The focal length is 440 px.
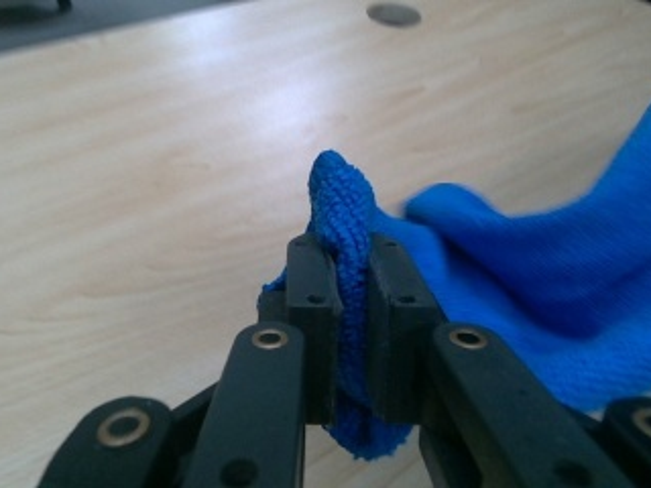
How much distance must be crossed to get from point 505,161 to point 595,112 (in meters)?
0.101

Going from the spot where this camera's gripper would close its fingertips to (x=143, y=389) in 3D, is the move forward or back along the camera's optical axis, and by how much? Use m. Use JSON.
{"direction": "forward", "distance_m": 0.053}

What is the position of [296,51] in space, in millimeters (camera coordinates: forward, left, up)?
(342, 23, 150)

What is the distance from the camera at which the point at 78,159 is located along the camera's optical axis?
24.4cm

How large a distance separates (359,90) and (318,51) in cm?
5.9

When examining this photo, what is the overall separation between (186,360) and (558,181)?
23.2 cm

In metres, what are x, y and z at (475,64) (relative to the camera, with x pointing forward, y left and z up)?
(0.355, -0.117, 0.142)

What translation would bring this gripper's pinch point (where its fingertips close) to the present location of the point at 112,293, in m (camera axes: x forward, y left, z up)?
(0.078, 0.097, -0.015)

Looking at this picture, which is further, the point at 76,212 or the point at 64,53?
the point at 64,53

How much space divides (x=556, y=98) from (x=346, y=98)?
155 mm

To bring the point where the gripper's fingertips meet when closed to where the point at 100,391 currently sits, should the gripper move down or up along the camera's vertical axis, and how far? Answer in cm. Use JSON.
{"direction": "down", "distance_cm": 5.0}

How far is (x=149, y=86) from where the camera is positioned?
0.973ft

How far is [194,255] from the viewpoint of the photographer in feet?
0.688

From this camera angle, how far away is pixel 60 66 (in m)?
0.303

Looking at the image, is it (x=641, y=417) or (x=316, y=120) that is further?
(x=316, y=120)

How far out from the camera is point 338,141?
0.276 metres

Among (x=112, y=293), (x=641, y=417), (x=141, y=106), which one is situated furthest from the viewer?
(x=141, y=106)

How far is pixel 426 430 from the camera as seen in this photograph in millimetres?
74

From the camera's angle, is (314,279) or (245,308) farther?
(245,308)

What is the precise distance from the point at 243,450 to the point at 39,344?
165 millimetres

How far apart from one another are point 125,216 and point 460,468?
204mm

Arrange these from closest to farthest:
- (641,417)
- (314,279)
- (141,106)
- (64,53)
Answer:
(641,417) → (314,279) → (141,106) → (64,53)

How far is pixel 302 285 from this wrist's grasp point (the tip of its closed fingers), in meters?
0.032

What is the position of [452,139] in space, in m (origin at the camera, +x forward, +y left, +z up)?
(0.289, -0.081, 0.067)

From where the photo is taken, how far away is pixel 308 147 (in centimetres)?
26.9

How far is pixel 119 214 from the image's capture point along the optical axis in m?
0.221

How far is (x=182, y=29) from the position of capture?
1.152 feet
